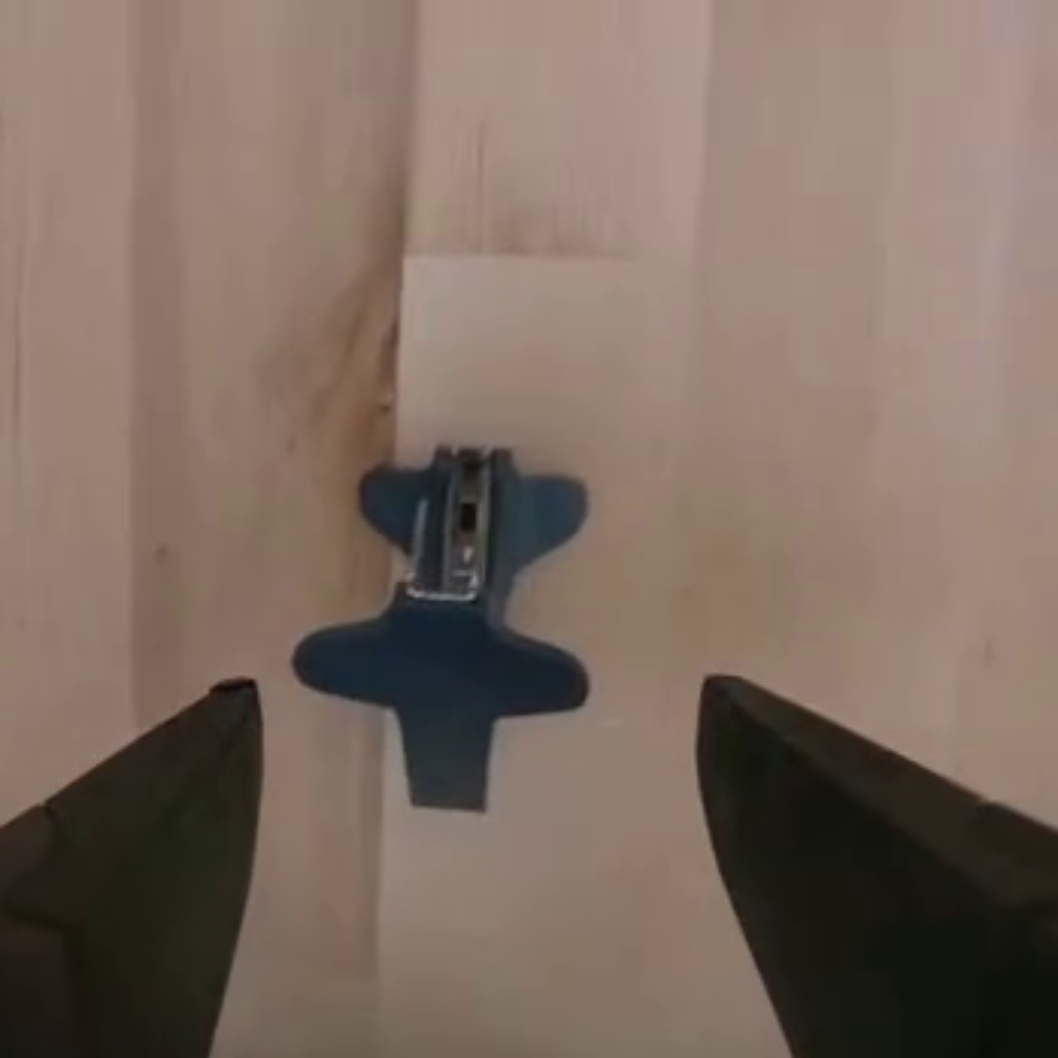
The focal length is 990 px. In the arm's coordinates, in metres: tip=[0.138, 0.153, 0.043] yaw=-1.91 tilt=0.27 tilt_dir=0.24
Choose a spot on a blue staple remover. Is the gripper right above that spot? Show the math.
Blue staple remover: at (447, 616)
Spot straight below the gripper: (495, 690)
Error right in the image ≈ -0.006 m
Error up in the image ≈ 0.010 m
Image right, in the arm's axes = (cos(yaw), sin(yaw)) = (cos(-1.91), sin(-1.91)) = (-0.333, -0.943)
Image up, in the arm's axes = (-sin(yaw), cos(yaw)) = (0.943, -0.333)
Move = error right × image right + error up × image up = -0.006 × (-0.333, -0.943) + 0.010 × (0.943, -0.333) = (0.011, 0.002) m
Target = tip + move = (0.138, 0.153) + (0.011, 0.002) = (0.149, 0.155) m
Length of the move = √(0.011² + 0.002²) = 0.011 m
Lined up (within 0.02 m)? 0.011 < 0.02, so yes
